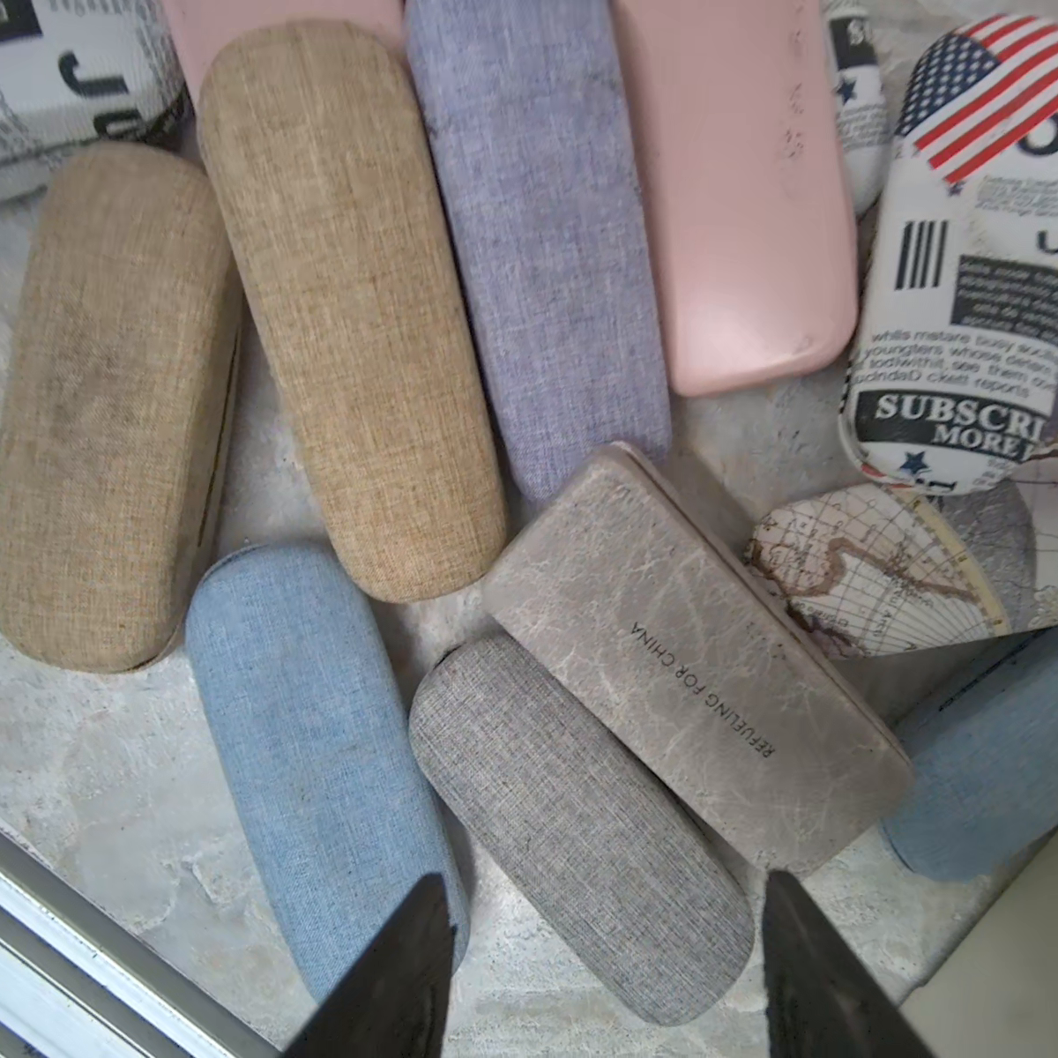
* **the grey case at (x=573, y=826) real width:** 2.4 in
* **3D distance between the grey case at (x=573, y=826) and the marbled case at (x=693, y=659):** 2.8 in
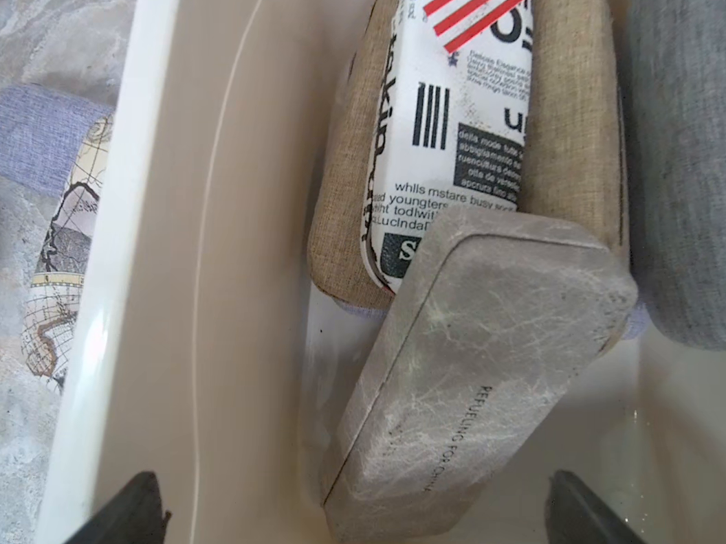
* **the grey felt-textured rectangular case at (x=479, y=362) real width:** 2.8 in
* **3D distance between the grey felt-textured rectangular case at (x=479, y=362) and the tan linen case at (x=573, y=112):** 4.3 in
